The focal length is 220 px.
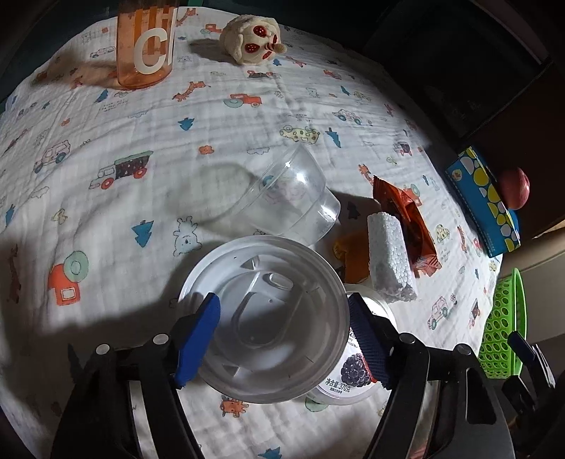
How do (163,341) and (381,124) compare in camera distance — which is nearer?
(163,341)

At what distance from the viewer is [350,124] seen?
0.260 meters

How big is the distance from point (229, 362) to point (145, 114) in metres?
0.224

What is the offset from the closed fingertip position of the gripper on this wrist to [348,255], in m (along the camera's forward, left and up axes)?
(0.030, -0.051, 0.023)

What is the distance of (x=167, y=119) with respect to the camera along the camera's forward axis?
0.164m

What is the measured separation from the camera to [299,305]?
0.121m

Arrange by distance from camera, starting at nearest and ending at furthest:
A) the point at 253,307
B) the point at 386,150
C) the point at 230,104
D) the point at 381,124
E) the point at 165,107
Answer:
the point at 253,307, the point at 165,107, the point at 230,104, the point at 386,150, the point at 381,124

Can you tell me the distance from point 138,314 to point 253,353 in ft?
0.242

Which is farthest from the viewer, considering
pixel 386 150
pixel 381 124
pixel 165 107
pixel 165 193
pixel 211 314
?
pixel 381 124

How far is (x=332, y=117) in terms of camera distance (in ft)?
0.820

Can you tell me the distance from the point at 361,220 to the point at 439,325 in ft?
0.508

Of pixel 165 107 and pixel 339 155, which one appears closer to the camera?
pixel 165 107

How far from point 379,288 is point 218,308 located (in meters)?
0.102

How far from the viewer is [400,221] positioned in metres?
0.161

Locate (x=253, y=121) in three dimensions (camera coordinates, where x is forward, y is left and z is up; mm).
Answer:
(195, 29, 119)

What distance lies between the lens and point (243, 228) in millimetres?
152

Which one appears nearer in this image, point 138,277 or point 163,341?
point 163,341

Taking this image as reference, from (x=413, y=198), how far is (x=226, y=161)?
235 millimetres

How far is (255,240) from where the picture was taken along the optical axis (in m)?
0.126

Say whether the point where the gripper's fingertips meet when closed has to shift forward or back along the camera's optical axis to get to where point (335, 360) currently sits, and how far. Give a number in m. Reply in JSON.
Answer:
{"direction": "back", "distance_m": 0.030}

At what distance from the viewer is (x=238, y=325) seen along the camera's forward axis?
11.4 cm

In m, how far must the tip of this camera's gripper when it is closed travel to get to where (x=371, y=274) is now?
0.061

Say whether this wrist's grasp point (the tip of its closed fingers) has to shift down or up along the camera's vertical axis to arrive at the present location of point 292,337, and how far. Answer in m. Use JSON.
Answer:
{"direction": "down", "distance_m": 0.019}

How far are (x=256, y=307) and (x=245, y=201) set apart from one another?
0.080 meters

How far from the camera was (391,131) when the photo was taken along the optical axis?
0.303 m

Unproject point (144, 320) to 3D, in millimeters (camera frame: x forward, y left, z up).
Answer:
(107, 84, -49)

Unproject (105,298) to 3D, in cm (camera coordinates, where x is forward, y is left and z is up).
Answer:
(10.1, 11.2, -3.7)
